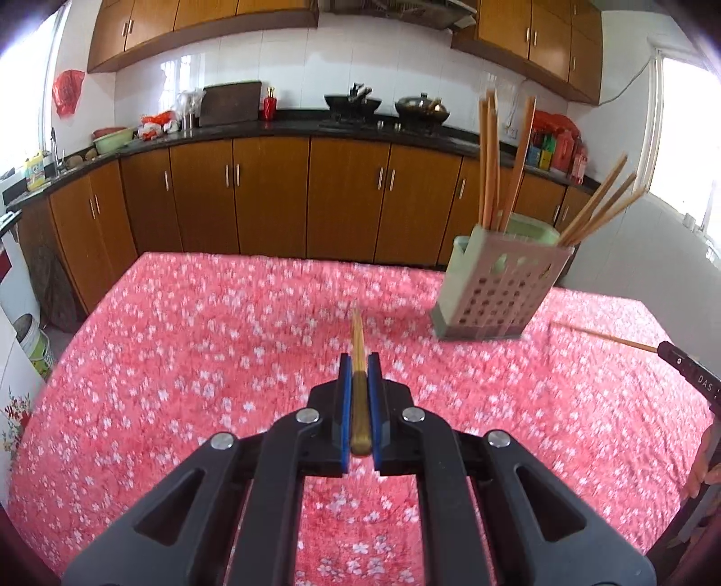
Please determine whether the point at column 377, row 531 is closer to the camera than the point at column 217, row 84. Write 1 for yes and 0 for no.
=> 1
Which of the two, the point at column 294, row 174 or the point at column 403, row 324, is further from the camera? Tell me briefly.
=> The more distant is the point at column 294, row 174.
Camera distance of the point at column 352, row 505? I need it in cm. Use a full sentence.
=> The camera is 16.3 cm from the point at column 352, row 505.
